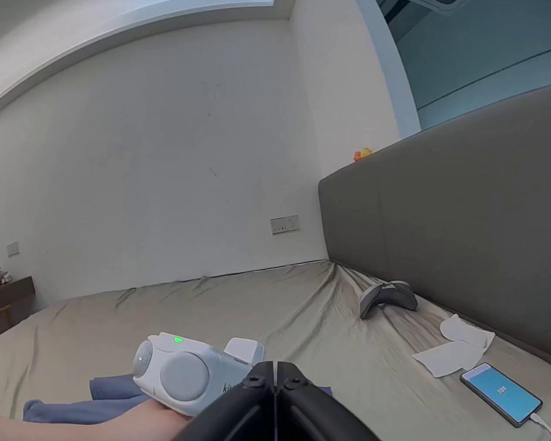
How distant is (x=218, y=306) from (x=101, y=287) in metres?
1.046

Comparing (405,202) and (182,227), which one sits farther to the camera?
(182,227)

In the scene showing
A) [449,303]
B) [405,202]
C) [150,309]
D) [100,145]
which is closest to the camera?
[449,303]

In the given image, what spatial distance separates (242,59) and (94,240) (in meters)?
1.563

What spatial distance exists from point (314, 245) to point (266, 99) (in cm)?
100.1

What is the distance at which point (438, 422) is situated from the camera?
0.219 m

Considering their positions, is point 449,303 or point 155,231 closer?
point 449,303

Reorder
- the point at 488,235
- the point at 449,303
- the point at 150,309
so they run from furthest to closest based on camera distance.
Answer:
1. the point at 150,309
2. the point at 449,303
3. the point at 488,235

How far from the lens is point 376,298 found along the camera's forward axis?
0.665m

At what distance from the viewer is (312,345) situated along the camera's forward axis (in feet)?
1.709

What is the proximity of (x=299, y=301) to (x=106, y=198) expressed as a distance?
4.477 feet

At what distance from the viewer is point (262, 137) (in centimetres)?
152.0

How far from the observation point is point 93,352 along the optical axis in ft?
1.847

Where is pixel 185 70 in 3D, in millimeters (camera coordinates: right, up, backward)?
(-599, 1042, -1448)

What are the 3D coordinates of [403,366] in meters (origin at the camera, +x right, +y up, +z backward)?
(0.249, -0.268, -0.375)

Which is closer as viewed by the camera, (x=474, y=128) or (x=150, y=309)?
(x=474, y=128)

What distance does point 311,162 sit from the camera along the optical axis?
1560 millimetres

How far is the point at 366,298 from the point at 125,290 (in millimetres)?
1404

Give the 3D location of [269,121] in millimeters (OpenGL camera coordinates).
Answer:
(-40, 639, -1526)

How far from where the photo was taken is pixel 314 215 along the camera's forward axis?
1560mm

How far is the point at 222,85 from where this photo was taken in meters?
1.484

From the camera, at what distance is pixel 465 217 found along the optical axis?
46.6 centimetres

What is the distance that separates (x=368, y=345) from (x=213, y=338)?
0.420 meters
